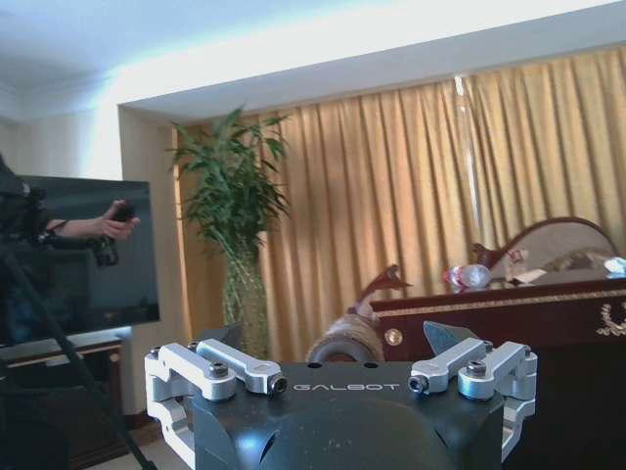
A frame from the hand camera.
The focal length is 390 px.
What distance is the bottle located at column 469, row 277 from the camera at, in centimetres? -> 111 cm
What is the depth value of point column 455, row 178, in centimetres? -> 308 cm
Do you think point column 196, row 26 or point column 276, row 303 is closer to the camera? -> point column 196, row 26
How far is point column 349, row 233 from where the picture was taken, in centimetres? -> 323 cm
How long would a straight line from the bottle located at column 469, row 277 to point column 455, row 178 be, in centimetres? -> 217 cm
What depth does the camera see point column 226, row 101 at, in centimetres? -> 296 cm
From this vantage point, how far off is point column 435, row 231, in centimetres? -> 309 cm
